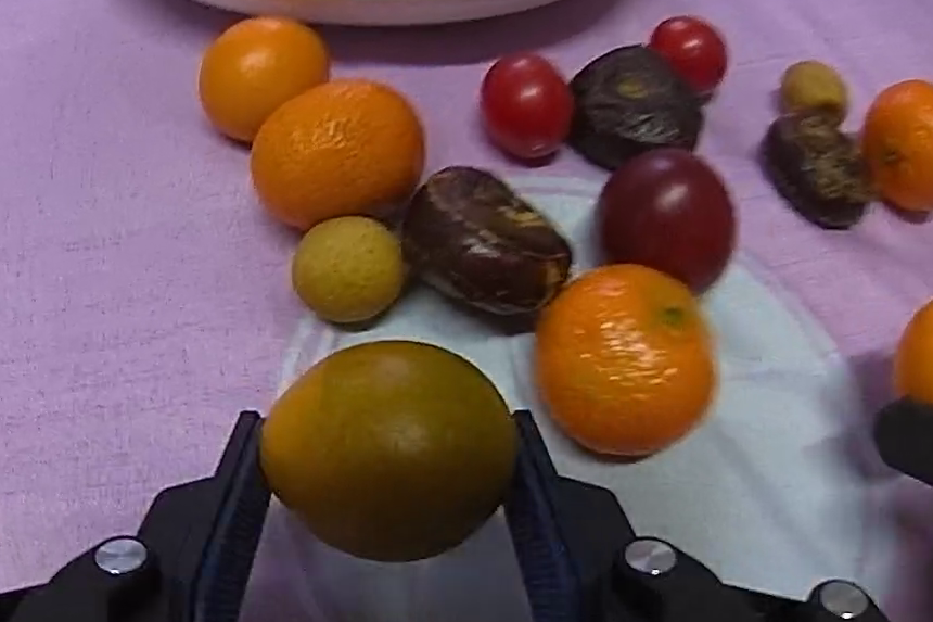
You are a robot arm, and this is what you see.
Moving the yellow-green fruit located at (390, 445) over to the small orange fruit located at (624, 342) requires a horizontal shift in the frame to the right.
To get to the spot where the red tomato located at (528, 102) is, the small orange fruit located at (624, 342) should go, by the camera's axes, 0.9 cm to the left, 6.2 cm up and 5.0 cm forward.
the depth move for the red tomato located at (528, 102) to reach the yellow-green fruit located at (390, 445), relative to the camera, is closer
